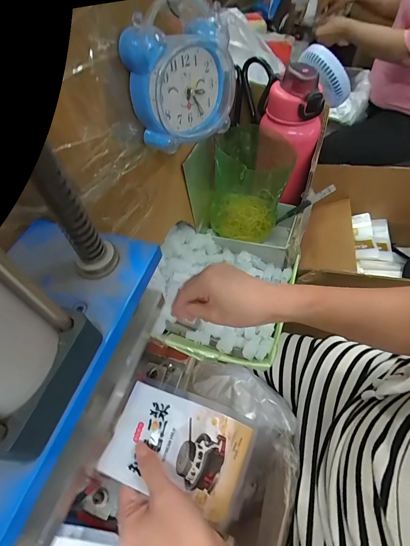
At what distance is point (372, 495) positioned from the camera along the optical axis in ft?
0.999

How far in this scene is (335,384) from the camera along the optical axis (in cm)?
46.7

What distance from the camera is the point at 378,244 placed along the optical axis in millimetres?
1044

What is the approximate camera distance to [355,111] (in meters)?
1.027

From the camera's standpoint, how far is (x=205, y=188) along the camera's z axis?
1.455ft

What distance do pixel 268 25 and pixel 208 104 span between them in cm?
103.2

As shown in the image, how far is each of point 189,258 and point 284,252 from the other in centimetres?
14.2

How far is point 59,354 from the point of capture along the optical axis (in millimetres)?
157

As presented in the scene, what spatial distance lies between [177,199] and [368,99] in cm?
100.9

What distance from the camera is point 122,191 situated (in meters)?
0.307

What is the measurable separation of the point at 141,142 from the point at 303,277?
0.554 meters

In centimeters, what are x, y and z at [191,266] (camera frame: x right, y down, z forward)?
(-2.0, -1.0, 44.5)

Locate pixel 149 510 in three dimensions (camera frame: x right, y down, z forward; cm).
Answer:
(-4.8, 20.7, 25.7)

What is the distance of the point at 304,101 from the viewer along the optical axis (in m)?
0.380

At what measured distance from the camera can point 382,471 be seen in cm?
30.1

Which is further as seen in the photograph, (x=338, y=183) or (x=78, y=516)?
(x=338, y=183)

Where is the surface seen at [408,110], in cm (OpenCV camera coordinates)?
(67.2, -53.7, 97.5)

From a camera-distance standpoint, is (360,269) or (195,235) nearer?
(195,235)

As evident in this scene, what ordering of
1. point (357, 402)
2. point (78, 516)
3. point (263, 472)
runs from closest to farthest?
point (78, 516)
point (357, 402)
point (263, 472)

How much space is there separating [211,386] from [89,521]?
23.1 centimetres

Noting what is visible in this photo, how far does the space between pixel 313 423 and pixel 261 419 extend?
0.083 meters

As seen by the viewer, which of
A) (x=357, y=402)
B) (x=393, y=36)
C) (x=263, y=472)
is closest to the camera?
(x=357, y=402)

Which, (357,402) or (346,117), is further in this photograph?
(346,117)
